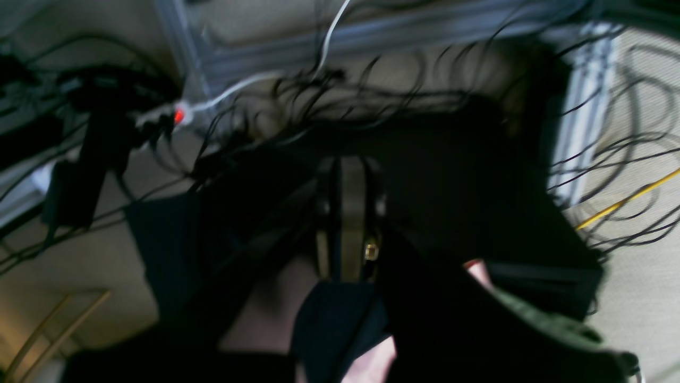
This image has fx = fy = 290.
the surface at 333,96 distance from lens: 69.4 centimeters
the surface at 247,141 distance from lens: 81.2 centimeters
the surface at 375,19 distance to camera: 53.5 centimeters
